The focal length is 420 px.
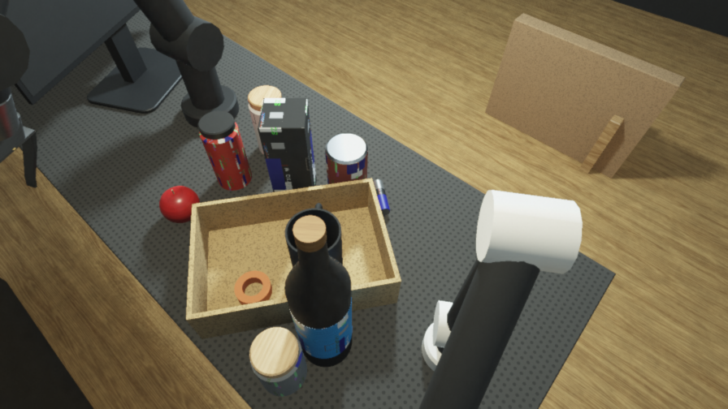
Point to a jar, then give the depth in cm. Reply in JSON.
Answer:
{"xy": [278, 361], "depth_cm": 51.0}

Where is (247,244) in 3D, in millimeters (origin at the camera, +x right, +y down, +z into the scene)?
(-201, 69, 721)

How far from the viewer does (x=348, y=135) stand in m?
0.734

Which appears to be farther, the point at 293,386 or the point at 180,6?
the point at 180,6

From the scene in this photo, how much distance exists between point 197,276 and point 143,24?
0.867 metres

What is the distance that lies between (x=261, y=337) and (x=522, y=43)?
6.052 feet

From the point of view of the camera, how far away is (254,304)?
1.898ft

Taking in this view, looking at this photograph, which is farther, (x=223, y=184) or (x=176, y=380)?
(x=176, y=380)

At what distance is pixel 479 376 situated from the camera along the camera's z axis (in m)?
0.329

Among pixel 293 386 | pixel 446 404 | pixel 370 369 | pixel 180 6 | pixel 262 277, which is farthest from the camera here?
pixel 180 6

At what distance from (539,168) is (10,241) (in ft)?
7.768

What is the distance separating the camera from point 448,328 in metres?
0.516

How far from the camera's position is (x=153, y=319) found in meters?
1.547

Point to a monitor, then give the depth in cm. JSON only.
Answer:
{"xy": [76, 37], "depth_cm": 78.9}

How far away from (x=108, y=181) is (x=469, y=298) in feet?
2.469

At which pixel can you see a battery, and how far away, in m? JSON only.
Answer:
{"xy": [381, 196], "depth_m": 0.766}

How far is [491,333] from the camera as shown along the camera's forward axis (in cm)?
32.1

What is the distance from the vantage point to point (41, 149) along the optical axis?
0.852 meters

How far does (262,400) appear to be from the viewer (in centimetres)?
57.4

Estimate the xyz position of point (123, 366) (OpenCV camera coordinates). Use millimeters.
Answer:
(-832, 560, 1444)
